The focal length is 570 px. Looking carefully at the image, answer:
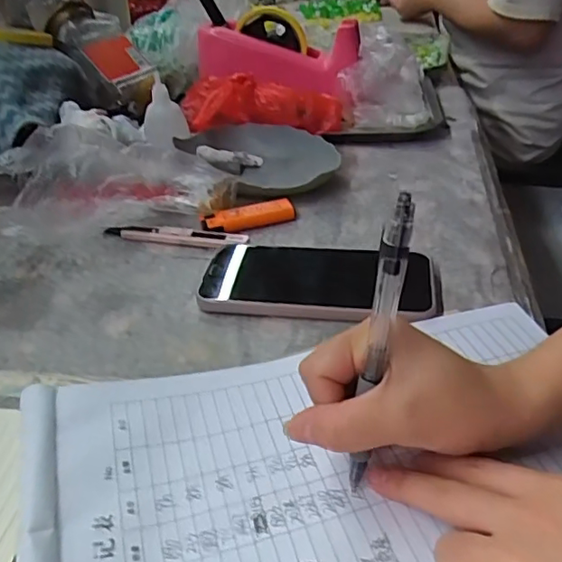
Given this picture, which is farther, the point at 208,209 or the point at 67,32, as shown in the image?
the point at 67,32

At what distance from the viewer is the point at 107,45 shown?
69.3 cm

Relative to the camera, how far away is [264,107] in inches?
23.52

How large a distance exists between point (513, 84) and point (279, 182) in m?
0.743

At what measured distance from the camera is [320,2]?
4.453 feet

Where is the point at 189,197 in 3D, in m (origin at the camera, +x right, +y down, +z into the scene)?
(-0.079, -0.072, 0.494)

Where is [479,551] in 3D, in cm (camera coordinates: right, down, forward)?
(7.2, 9.8, 20.8)

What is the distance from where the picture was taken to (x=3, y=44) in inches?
22.61

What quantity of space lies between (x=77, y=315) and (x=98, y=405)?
0.116m

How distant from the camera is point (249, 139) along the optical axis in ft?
1.966

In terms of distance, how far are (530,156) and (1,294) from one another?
3.512 ft

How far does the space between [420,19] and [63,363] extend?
43.78 inches

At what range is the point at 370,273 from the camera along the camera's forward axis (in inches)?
15.96

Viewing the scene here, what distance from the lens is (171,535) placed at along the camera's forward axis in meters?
0.253

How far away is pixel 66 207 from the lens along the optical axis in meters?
0.439

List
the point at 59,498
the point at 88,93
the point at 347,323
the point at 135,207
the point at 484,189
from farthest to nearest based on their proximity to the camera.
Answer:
1. the point at 88,93
2. the point at 484,189
3. the point at 135,207
4. the point at 347,323
5. the point at 59,498

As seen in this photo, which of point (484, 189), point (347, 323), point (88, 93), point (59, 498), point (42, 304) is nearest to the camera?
point (59, 498)

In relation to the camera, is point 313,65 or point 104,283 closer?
point 104,283

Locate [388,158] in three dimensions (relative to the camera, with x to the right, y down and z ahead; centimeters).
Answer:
(11.1, -12.6, 58.8)

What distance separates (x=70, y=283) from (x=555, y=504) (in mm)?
356

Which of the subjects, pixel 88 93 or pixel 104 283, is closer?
pixel 104 283

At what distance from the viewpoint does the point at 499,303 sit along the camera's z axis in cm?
38.3

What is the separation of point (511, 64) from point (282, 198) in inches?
32.06
